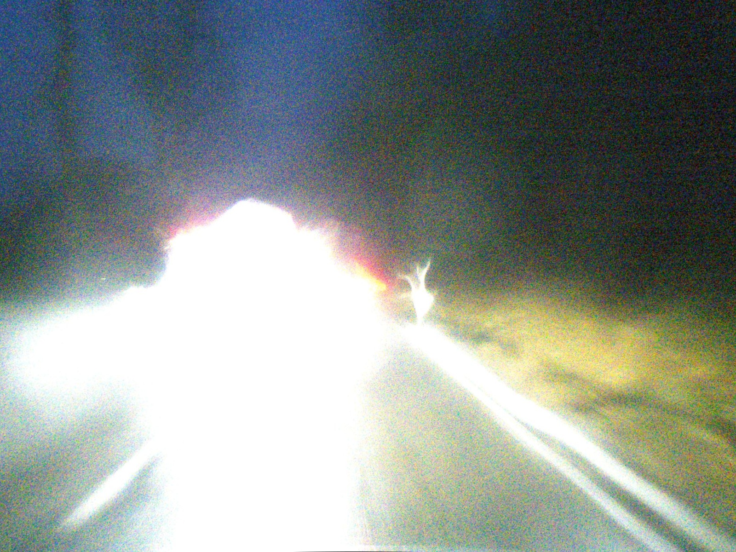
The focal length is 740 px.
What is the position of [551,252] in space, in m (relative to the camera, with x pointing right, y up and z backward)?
(5.06, 0.63, -20.59)

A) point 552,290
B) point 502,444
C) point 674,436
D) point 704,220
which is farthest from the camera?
point 552,290

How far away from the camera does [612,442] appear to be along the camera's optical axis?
6.38 meters

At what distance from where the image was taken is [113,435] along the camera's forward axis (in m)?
6.82

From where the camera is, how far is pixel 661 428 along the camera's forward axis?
22.2 ft

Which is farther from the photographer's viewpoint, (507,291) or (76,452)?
(507,291)

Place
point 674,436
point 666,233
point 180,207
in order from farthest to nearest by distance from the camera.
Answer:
point 180,207, point 666,233, point 674,436

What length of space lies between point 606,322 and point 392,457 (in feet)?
22.3

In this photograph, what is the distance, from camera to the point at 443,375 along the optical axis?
37.8 feet

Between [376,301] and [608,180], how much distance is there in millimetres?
9100

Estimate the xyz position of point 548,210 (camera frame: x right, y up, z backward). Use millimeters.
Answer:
(5449, 1883, -22615)

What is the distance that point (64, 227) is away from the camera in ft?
84.8

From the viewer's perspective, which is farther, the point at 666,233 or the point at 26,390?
the point at 666,233

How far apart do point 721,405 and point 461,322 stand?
1299 cm

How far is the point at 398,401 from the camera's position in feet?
29.1

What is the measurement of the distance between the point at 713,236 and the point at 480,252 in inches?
804

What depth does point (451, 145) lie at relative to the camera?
1896 inches

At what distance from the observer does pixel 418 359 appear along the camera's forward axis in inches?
522

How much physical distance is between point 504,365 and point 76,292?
61.6 ft

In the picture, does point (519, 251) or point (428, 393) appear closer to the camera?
point (428, 393)

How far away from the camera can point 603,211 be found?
20.6 m

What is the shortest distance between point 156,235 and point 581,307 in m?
32.6

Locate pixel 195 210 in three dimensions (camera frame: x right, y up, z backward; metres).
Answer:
(-10.28, 3.72, -44.03)
